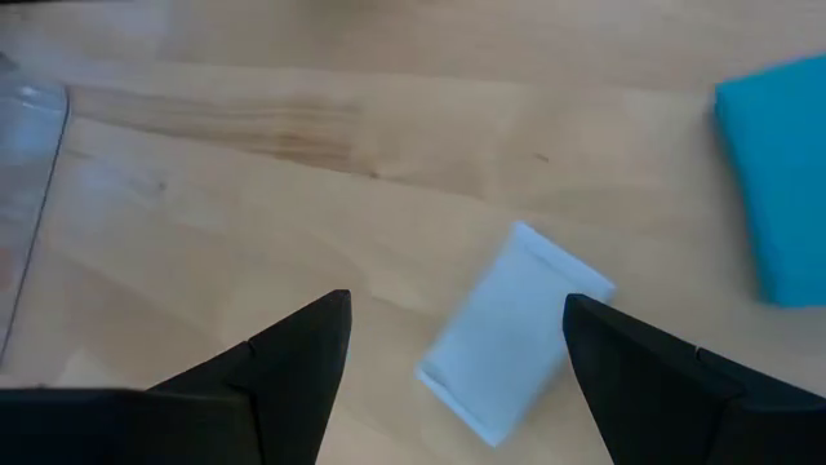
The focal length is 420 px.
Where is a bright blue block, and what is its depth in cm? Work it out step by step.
Pixel: (769, 109)
Edge pixels: (770, 70), (770, 300)
Size in the image = 300 - 70 = 230 px
True size: about 5.9 cm
Distance from the camera = focal length * true size / size in the image = 420 * 5.9 / 230 = 10.8 cm
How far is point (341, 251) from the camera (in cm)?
17.9
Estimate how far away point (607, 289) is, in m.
0.119
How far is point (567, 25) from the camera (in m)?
0.150
